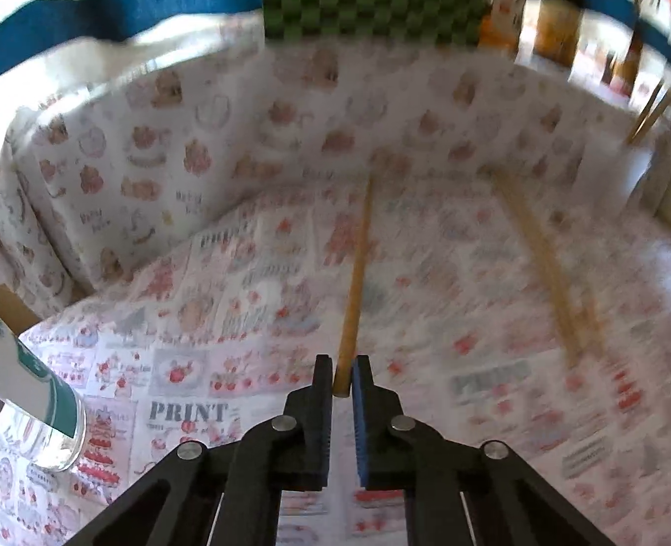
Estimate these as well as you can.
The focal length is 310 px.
[request] does the spot at pixel column 467, row 85 exceed 52 cm in distance from the camera
Yes or no?
[reply] no
[request] camera to the spot at pixel column 115, row 293 distance pls
[reply] 23.2 cm
[request] Distance of the spot at pixel column 90, row 379 from camera < 9 cm? Yes or no?
[reply] no
[request] Depth of the spot at pixel column 213, row 148 from the viewer?
[reply] 23.7 cm
[request] Compare the depth of the spot at pixel column 183, row 261 and the spot at pixel column 270, row 382. Which is farther?
[reply] the spot at pixel column 183, row 261
[request] Please give distance of the spot at pixel column 115, row 293 from the spot at pixel column 467, row 85.
[reply] 38.4 cm
